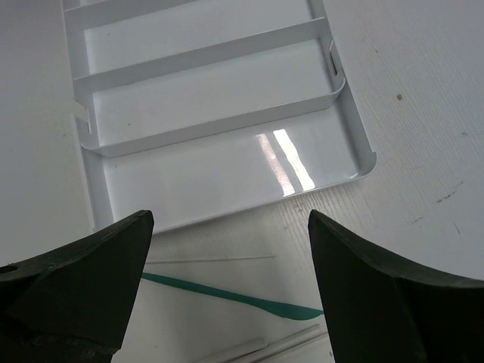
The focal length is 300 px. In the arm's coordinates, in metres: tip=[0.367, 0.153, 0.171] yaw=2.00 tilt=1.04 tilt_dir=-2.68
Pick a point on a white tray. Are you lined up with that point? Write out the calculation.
White tray: at (217, 101)
Spot straight below the gripper: (245, 225)
Offset right in the picture: about -0.031 m
Offset up in the picture: about 0.132 m
Picture right, in the arm's axes = (cos(yaw), sin(yaw)) = (cos(2.00), sin(2.00)) = (-0.416, 0.909)
Picture up, in the arm's axes = (-sin(yaw), cos(yaw)) = (-0.909, -0.416)
Move = offset right * picture right + offset up * picture up = -0.031 * (-0.416, 0.909) + 0.132 * (-0.909, -0.416) = (-0.107, -0.083) m
New position = tip + move = (0.367, 0.153) + (-0.107, -0.083) = (0.260, 0.070) m
Length of the move = sqrt((-0.107)^2 + (-0.083)^2) = 0.135 m
Lined up (within 0.02 m)? 0.135 >= 0.02, so no
